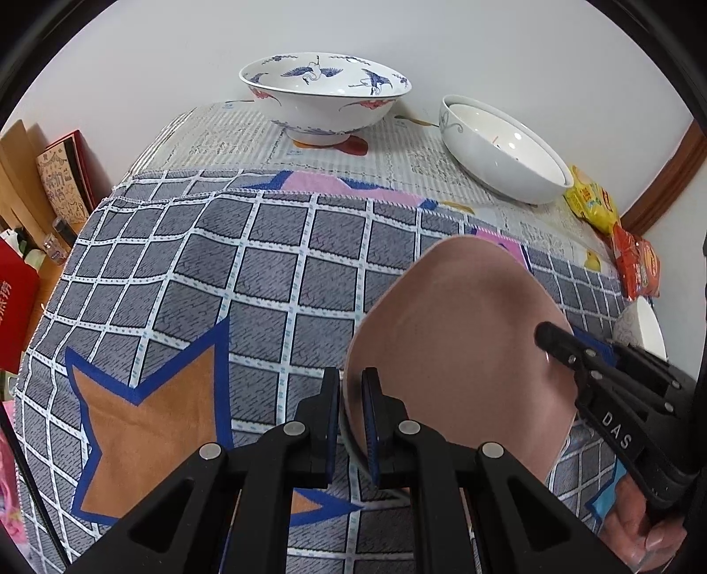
In camera coordinates, the pink plate @ 455,345 has a depth of 0.145 metres.
In camera coordinates, the checked cloth @ 221,274 has a depth of 0.163 metres.
In camera coordinates, the surface at 233,129 has a depth of 0.255 metres.
In camera coordinates, the surface at 221,202 has a depth of 0.182 metres.
In camera coordinates, the surface at 151,255 has a depth of 0.158 metres.
In camera coordinates, the surface at 368,354 has a depth of 0.123 metres.
The surface at 571,283 appears at a camera distance of 0.233 metres.
The surface at 163,165 appears at a camera distance of 0.213 metres.
